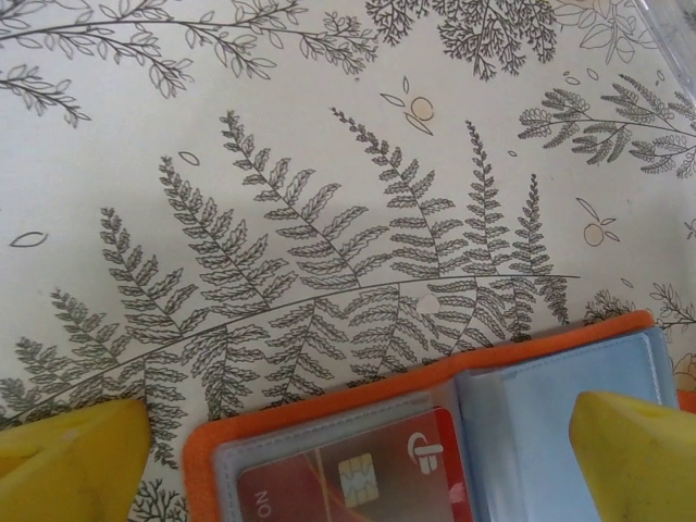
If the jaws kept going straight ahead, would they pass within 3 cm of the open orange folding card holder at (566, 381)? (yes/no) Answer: no
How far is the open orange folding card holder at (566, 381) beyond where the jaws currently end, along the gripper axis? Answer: ~2.2 cm
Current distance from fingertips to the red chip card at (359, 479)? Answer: ~1.6 cm
